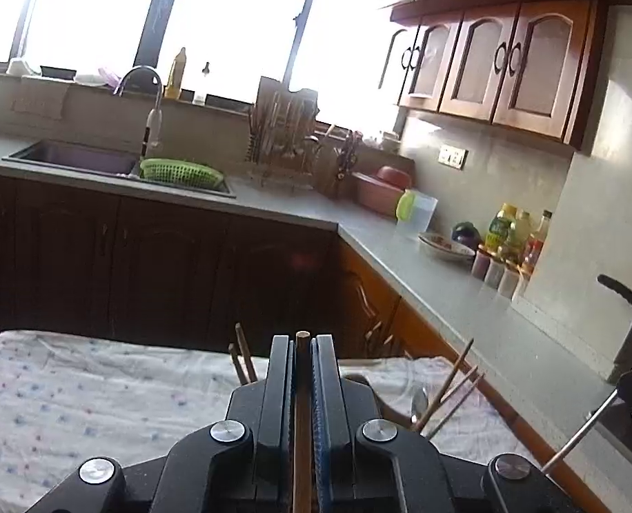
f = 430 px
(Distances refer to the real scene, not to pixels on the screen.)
(1) How far is it from the spot at pixel (490, 491) over to the spot at pixel (477, 98)? Roughly is fine.
Solution: 1375 millimetres
(2) Work out how far the spot at pixel (418, 114) is from the camera's viewpoint. Roughly is fine.
Solution: 2030 millimetres
(3) Would you say the spot at pixel (499, 12) or the spot at pixel (629, 331) is farther from the camera?
Solution: The spot at pixel (499, 12)
(4) What's the depth to the spot at pixel (54, 7)? Roughly is fine.
Solution: 1419 millimetres
(5) what depth is the spot at pixel (533, 339) at
Roughly is fine.
Solution: 889 millimetres
(6) What's the distance from my viewpoint to the spot at pixel (477, 98)? Roughly is fine.
Solution: 1229 millimetres
(7) Depth of the spot at pixel (490, 491) from the viewer? Roughly is fine.
Solution: 64 millimetres
